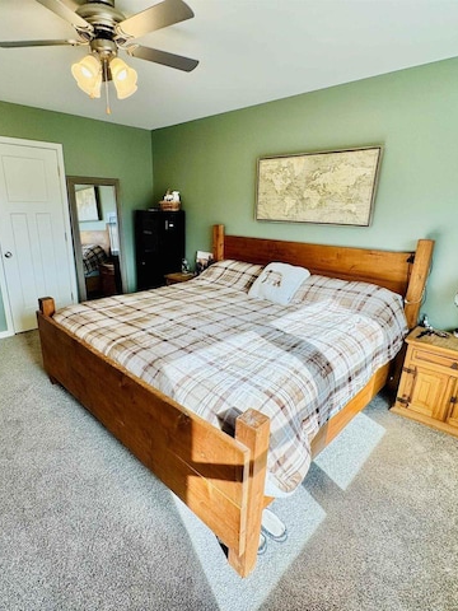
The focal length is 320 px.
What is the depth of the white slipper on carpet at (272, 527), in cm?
147.9
